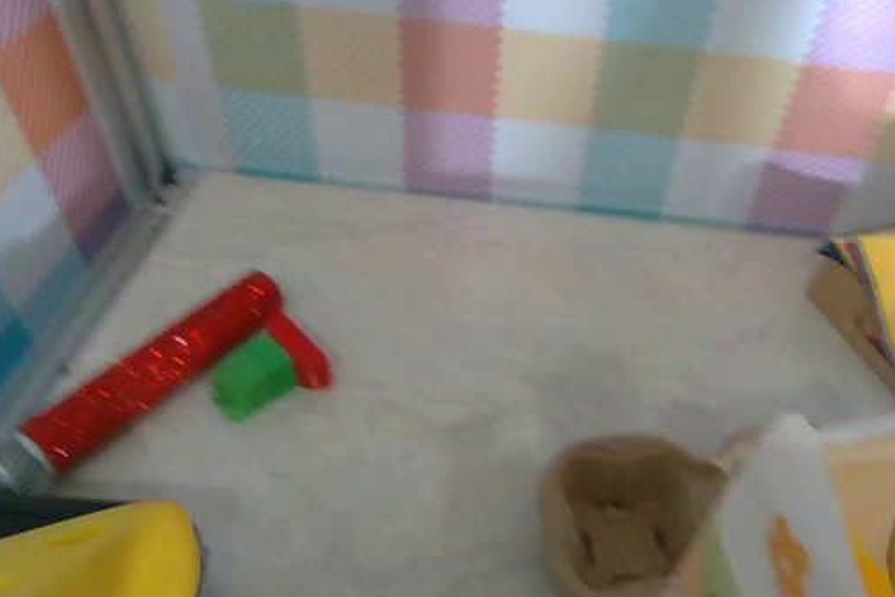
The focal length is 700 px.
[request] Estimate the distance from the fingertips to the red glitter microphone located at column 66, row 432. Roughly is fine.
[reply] 45 cm
